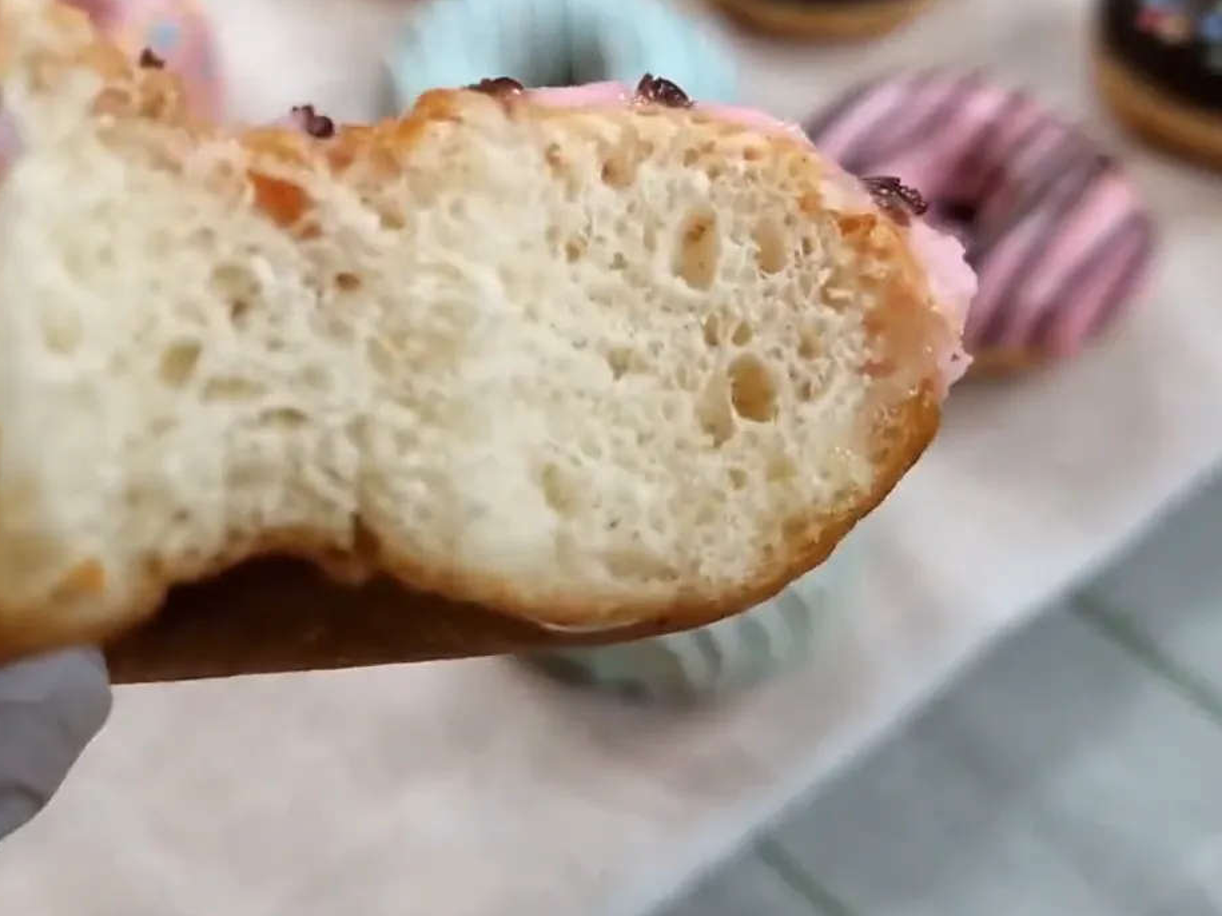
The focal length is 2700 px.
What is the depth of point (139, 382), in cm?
39.6
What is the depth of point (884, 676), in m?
0.587
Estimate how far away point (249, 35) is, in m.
0.736
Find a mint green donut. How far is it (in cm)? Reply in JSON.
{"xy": [556, 35], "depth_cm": 70.3}
